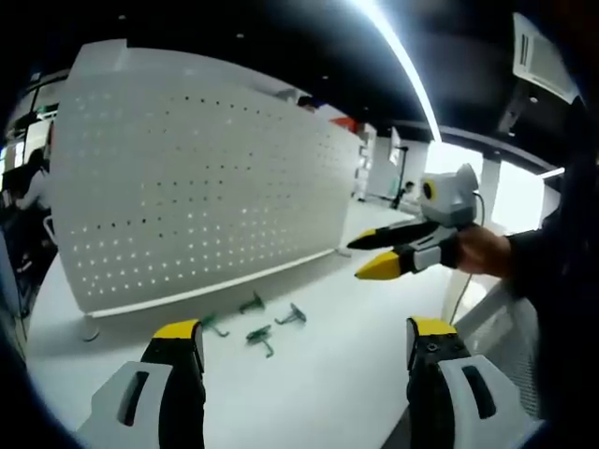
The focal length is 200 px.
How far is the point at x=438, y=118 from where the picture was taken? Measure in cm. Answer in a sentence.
The point at x=438, y=118 lies at roughly 318.0 cm from the camera.
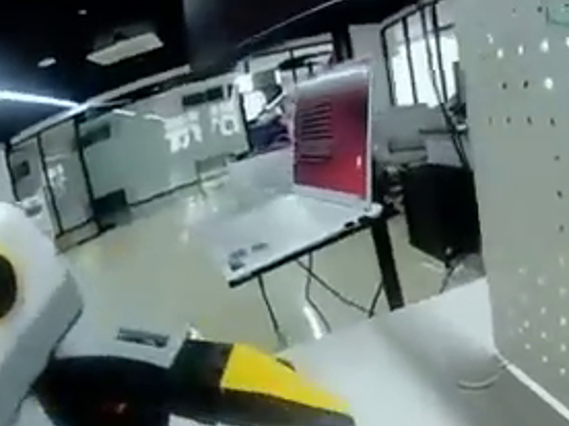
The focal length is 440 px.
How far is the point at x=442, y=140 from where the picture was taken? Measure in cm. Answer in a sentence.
The point at x=442, y=140 lies at roughly 278.3 cm from the camera.
